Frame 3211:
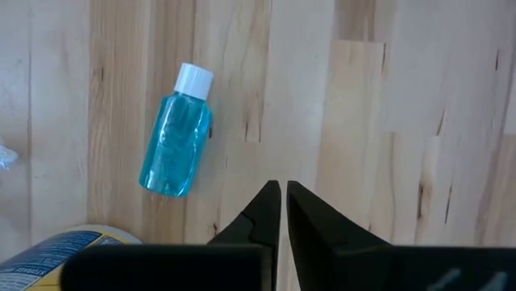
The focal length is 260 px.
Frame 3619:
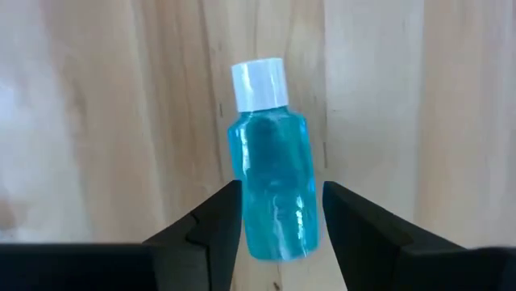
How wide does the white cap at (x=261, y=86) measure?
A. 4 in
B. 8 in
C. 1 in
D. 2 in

C.

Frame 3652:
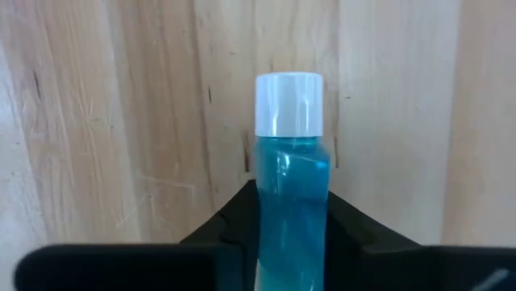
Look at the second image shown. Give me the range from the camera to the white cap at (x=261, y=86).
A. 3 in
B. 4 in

B.

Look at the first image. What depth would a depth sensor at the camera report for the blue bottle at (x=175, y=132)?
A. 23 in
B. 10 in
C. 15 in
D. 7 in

D.

